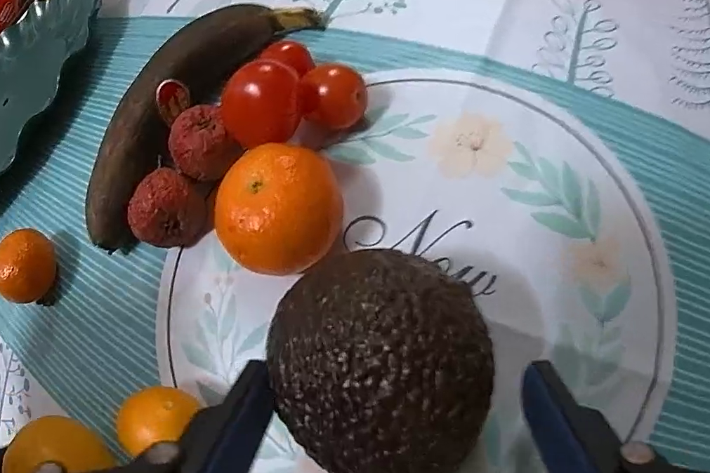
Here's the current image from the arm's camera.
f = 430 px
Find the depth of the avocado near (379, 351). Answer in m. Looks like 0.089 m.
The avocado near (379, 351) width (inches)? About 2.3 in across.
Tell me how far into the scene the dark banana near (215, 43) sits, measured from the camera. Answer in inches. Approximately 6.8 in.
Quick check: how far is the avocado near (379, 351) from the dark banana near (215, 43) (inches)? The distance is about 6.6 in.
